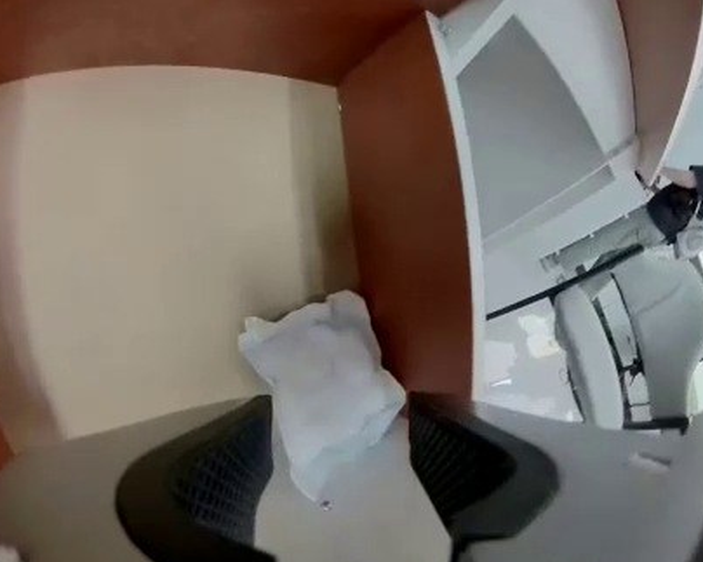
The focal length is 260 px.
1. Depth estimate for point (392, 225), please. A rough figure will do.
17 cm, roughly.
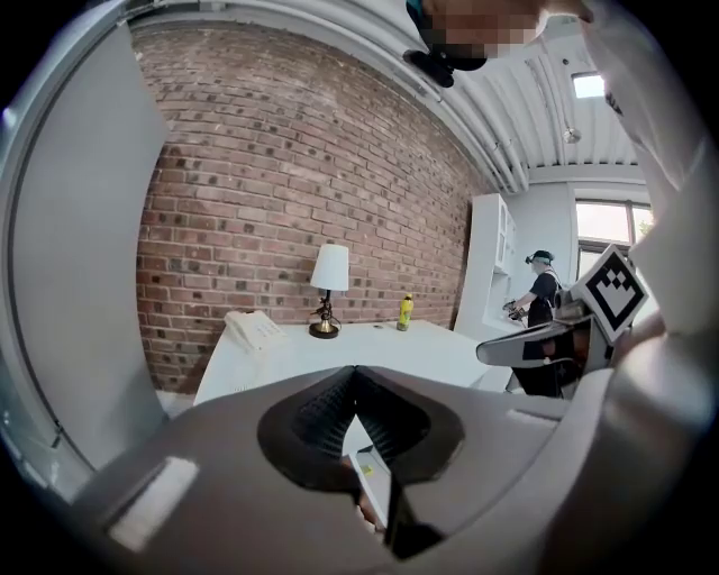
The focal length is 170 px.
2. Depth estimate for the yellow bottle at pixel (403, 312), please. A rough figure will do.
90 cm, roughly.
